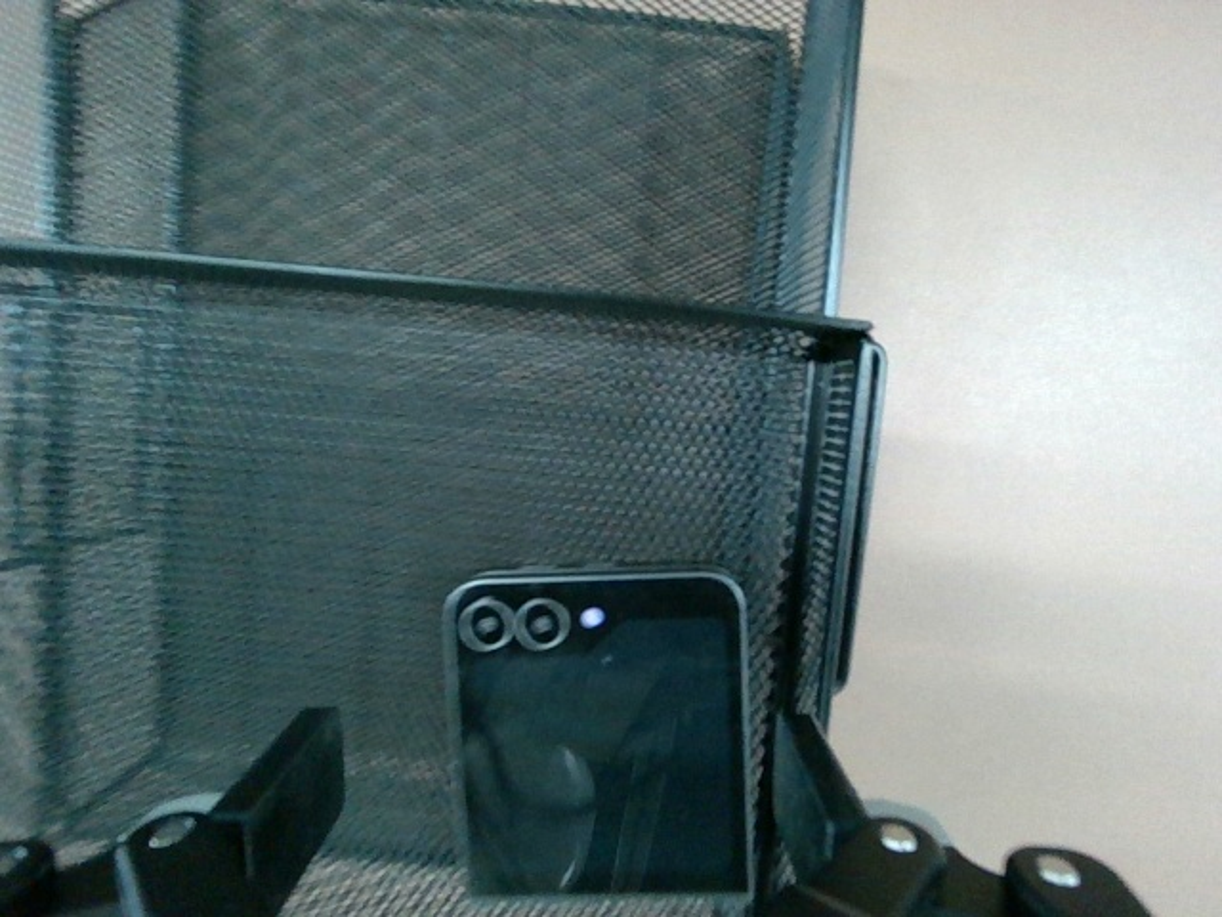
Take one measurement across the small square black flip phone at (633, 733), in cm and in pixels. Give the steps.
Actual size ≈ 6.9 cm
Endpoints: (457, 740), (745, 729)
Apparent size = √((745 − 457)² + (740 − 729)²) = 288 px
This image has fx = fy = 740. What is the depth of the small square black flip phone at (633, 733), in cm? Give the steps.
Depth = focal length × actual size ÷ apparent size = 740 × 6.9 ÷ 288 = 17.7 cm
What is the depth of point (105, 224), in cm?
26.4
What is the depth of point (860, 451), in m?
0.17
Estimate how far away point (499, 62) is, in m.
0.29
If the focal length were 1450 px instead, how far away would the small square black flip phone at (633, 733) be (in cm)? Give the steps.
Depth = focal length × actual size ÷ apparent size = 1450 × 6.9 ÷ 288 = 34.7 cm
